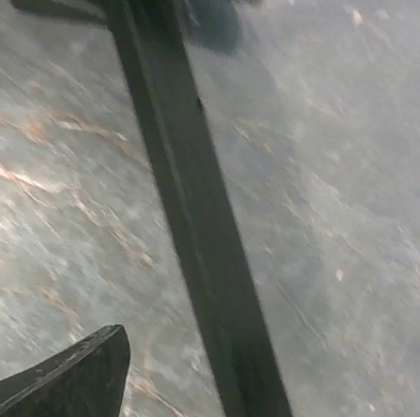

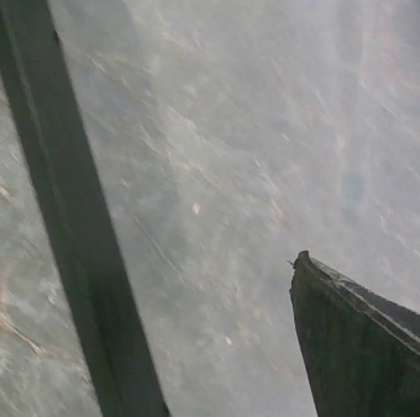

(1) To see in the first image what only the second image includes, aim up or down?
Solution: down
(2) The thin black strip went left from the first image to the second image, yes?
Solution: yes
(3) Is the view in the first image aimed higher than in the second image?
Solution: yes
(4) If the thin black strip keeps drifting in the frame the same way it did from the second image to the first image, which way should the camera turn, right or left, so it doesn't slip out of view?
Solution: right
